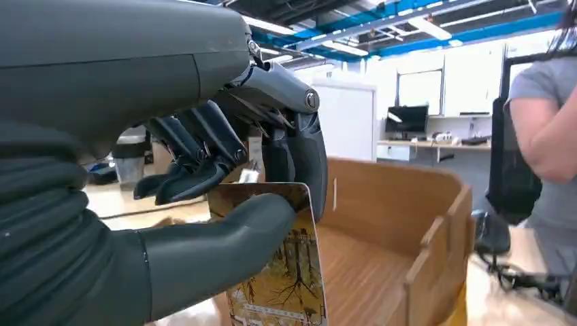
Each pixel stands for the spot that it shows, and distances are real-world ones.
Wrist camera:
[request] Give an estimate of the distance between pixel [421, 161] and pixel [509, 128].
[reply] Roughly 189.1 cm.
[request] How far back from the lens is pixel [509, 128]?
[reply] Roughly 95.0 cm.
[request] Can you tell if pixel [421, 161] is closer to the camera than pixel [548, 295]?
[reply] No.
